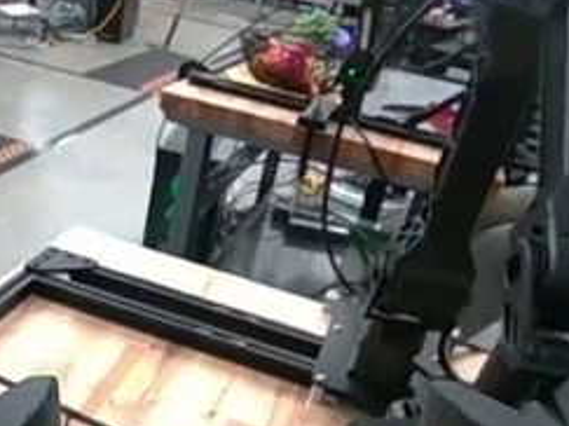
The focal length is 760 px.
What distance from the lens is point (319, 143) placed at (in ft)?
5.542

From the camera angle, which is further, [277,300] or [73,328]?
[277,300]

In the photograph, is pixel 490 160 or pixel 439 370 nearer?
pixel 490 160

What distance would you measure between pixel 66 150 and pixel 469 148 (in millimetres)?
3076

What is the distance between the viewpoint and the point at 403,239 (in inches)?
26.96

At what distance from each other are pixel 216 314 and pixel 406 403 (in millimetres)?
207

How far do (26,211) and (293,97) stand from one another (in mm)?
1366

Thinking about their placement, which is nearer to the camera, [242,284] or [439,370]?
[439,370]

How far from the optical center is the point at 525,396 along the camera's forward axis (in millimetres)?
411

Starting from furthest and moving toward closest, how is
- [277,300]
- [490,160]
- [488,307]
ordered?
[277,300] > [488,307] > [490,160]

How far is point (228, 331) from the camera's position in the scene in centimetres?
75.8

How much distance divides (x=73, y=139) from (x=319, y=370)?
3152 mm

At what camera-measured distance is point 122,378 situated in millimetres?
659

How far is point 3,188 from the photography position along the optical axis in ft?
9.610

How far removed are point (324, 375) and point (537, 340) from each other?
1.100ft

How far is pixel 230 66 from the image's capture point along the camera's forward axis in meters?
2.038

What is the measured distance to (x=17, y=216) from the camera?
106.85 inches

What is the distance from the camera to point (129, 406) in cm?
62.6

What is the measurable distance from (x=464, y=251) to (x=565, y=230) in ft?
0.785

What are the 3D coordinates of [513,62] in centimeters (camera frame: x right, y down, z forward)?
(15.6, -10.3, 56.1)

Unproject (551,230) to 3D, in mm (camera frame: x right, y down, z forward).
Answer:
(136, 10, 412)

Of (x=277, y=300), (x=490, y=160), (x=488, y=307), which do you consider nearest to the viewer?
(x=490, y=160)

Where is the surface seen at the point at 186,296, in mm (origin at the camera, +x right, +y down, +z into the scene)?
(-105, 88, 792)
